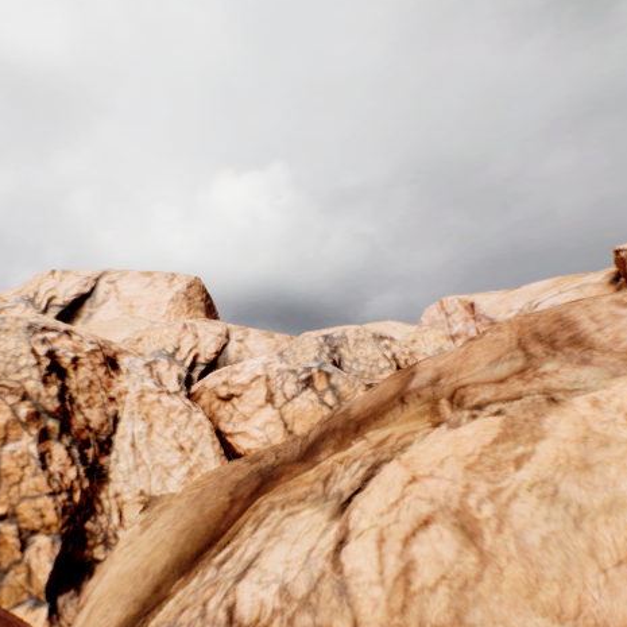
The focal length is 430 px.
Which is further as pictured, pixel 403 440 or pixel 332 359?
pixel 332 359

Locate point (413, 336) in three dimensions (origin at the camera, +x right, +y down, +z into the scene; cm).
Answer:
(1254, 330, 5633)

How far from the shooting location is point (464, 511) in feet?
12.5

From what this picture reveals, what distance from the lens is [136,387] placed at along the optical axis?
32.3 meters

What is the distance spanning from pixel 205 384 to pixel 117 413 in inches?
327

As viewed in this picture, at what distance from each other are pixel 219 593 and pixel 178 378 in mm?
33702

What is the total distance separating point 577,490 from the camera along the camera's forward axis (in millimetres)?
3959

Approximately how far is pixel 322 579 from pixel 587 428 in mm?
2977

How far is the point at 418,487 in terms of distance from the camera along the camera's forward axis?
13.0ft

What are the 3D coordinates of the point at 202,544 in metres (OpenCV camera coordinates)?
(-1.76, 3.68, 6.39)

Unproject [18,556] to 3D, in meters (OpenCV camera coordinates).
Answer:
(-16.02, 13.18, 20.95)

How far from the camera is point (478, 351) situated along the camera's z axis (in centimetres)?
890

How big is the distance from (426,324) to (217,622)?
2169 inches

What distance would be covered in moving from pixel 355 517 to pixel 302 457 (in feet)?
15.3

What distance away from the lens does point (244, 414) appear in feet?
118

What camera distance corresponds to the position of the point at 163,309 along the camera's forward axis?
66.4 meters

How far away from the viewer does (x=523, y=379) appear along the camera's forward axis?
23.0 feet

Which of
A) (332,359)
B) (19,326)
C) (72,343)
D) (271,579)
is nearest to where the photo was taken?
(271,579)

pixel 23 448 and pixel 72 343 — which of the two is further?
pixel 72 343

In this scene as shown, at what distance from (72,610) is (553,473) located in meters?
27.8

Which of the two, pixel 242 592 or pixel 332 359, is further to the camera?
pixel 332 359

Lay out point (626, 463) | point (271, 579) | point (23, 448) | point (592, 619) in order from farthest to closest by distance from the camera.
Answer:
1. point (23, 448)
2. point (271, 579)
3. point (626, 463)
4. point (592, 619)

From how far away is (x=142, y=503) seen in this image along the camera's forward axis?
27.3 metres
